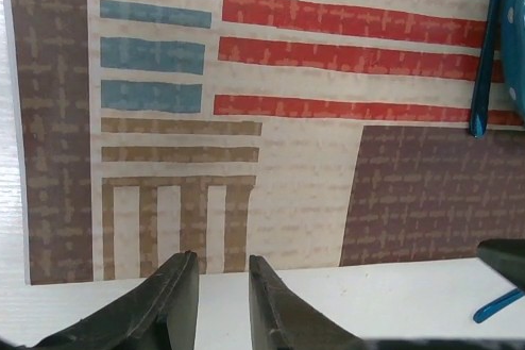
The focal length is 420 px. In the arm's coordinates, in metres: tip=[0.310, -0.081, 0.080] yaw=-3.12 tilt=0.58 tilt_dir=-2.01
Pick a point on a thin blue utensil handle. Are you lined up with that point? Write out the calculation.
Thin blue utensil handle: pixel (485, 72)
Going straight down, the gripper lands at: (187, 197)
Error right in the image ≈ 0.172 m
Error up in the image ≈ 0.059 m
Image right, in the arm's axes = (cos(yaw), sin(yaw)) = (cos(-3.12), sin(-3.12)) = (-1.000, -0.022)
Image up, in the arm's axes = (-sin(yaw), cos(yaw)) = (0.022, -1.000)
Move = error right × image right + error up × image up = 0.172 × (-1.000, -0.022) + 0.059 × (0.022, -1.000) = (-0.171, -0.063) m
New position = tip + move = (0.310, -0.081) + (-0.171, -0.063) = (0.139, -0.144) m
Length of the move = √((-0.171)² + (-0.063)²) = 0.182 m
Lined up (within 0.02 m)? 0.182 ≥ 0.02, so no
